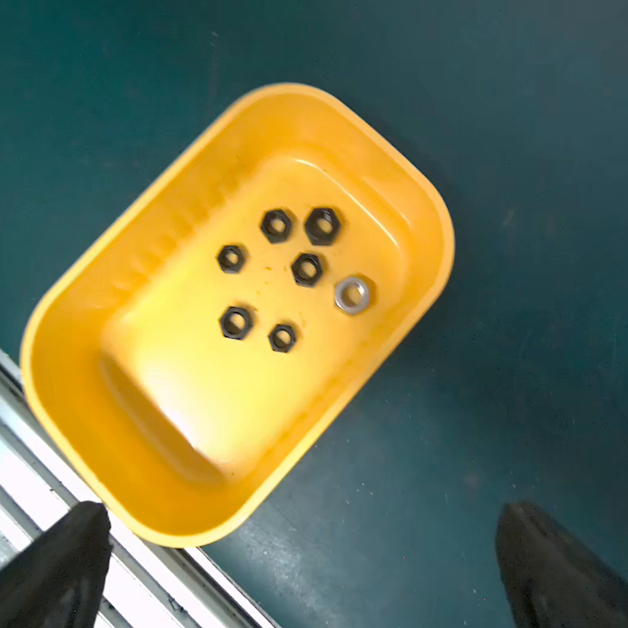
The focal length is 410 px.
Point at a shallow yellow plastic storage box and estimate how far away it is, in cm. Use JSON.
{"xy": [181, 414], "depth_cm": 28.9}
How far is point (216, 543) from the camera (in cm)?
27.5
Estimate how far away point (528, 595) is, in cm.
8.4
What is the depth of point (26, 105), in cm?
34.2
